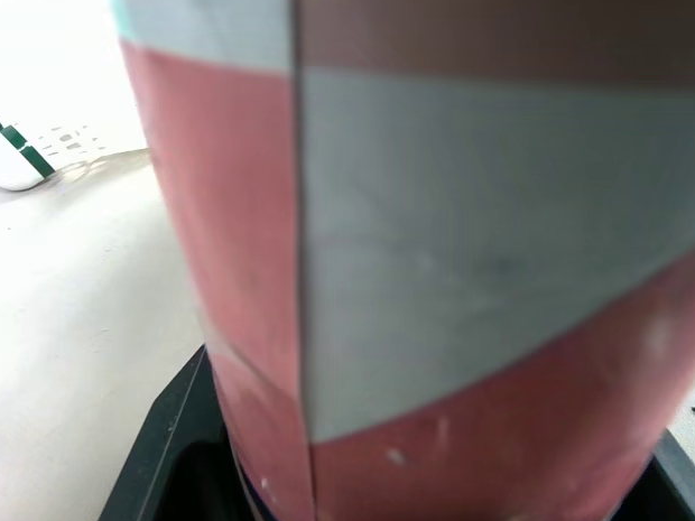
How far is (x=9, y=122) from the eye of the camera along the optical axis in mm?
205

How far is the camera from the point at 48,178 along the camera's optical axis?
201mm

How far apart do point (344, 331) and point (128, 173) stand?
0.581 ft

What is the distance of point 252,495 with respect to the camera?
68 mm

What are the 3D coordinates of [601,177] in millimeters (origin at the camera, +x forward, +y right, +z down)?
(53, 31, -10)

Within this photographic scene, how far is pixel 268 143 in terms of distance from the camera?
0.179 feet

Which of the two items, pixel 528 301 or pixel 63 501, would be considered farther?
pixel 63 501

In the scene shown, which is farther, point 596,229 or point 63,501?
point 63,501

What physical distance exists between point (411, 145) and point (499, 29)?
0.050 feet

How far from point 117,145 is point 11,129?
44 millimetres

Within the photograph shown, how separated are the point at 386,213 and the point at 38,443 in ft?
0.31

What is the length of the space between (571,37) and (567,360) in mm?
40

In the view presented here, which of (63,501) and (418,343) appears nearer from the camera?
(418,343)

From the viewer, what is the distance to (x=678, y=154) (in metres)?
0.06

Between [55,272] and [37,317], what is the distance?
0.82 inches

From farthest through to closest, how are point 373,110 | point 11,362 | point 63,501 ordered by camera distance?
point 11,362 > point 63,501 > point 373,110

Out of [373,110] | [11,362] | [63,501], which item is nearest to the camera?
[373,110]

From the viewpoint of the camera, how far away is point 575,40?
0.05m

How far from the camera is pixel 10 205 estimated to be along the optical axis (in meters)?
0.18

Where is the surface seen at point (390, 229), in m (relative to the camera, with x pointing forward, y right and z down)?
(0.054, 0.005, -0.004)

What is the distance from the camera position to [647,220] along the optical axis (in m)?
0.06

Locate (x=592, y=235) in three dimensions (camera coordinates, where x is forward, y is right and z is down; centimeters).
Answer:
(5.6, 3.2, -0.3)

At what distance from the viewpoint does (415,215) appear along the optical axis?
0.05 m
